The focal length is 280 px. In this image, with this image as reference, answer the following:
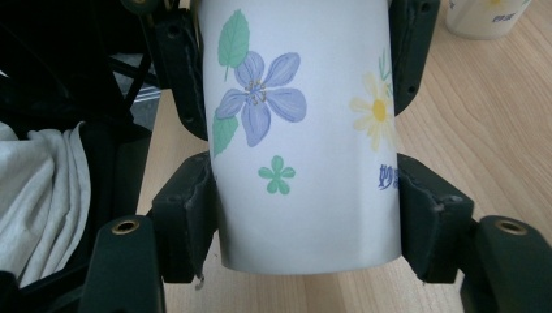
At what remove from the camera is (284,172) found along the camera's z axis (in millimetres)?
66

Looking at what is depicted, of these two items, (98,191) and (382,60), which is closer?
(382,60)

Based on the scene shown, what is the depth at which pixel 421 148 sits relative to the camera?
19.6 centimetres

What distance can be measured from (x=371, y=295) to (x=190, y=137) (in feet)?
0.578

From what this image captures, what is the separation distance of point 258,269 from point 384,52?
0.208 feet

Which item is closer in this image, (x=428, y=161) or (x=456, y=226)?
(x=456, y=226)

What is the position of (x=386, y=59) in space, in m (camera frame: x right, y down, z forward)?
(0.029, -0.025, 0.074)

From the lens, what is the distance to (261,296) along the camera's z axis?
0.162 m

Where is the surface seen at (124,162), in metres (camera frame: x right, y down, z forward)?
(-0.141, 0.006, 0.263)

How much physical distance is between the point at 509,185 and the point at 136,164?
0.942 ft

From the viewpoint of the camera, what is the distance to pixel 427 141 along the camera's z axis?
0.198m

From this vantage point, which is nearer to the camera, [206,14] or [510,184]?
[206,14]

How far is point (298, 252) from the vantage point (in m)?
0.067

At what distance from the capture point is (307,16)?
0.064 meters

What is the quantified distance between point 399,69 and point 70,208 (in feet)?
0.763

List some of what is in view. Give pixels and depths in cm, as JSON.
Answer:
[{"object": "cup", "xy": [300, 131], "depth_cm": 6.5}]

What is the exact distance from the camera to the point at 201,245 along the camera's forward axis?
7.2cm

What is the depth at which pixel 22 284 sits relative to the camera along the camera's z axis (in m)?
0.164
